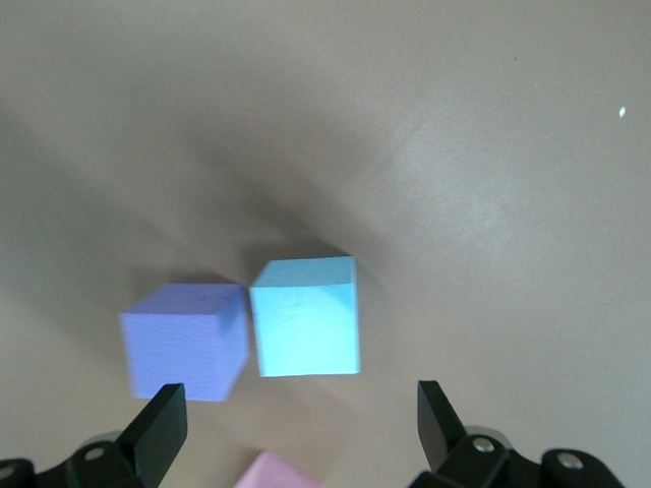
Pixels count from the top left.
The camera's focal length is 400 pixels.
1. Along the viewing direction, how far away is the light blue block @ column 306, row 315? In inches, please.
9.2
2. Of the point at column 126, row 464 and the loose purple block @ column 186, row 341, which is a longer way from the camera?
loose purple block @ column 186, row 341
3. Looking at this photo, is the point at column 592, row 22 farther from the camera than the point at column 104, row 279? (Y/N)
N
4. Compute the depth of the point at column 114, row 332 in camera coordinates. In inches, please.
12.2
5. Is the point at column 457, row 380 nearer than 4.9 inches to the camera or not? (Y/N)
N
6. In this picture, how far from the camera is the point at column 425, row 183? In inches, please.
10.3
